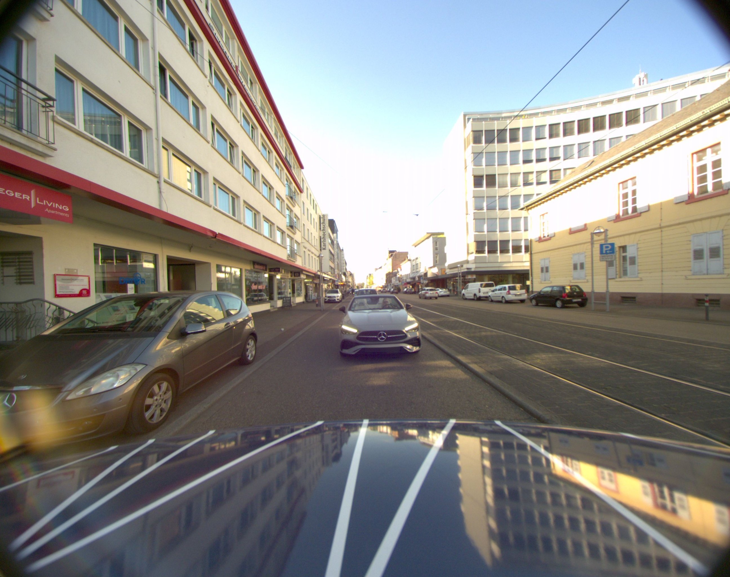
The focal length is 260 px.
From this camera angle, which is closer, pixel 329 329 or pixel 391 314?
pixel 391 314

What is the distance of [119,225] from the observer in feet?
20.5

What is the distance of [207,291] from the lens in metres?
11.2

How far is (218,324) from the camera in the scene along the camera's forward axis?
4.46 metres

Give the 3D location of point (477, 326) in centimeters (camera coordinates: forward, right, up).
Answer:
(997, 432, -135)

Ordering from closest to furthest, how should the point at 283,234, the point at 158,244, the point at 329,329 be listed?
the point at 158,244 < the point at 329,329 < the point at 283,234

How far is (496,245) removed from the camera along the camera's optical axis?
37225mm

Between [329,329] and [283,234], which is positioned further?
[283,234]

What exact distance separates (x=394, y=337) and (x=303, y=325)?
7.87 metres

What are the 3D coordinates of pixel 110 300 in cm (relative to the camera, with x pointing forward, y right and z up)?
(712, -710, -26)

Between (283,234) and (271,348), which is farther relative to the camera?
(283,234)

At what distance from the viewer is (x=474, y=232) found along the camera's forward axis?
37397 mm

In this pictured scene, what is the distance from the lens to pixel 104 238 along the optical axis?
6555 millimetres

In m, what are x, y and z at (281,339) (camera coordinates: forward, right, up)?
(8.80, -2.91, -1.67)

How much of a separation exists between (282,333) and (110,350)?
23.1ft

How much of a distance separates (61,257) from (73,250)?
322 millimetres

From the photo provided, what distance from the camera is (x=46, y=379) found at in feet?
8.36

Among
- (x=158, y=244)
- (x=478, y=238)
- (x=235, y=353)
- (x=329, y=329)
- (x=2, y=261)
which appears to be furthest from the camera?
(x=478, y=238)

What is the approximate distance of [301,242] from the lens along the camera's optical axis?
28.9 meters

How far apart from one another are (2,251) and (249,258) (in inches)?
330

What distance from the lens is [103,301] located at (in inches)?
273

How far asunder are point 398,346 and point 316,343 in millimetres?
3736

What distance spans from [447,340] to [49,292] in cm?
937
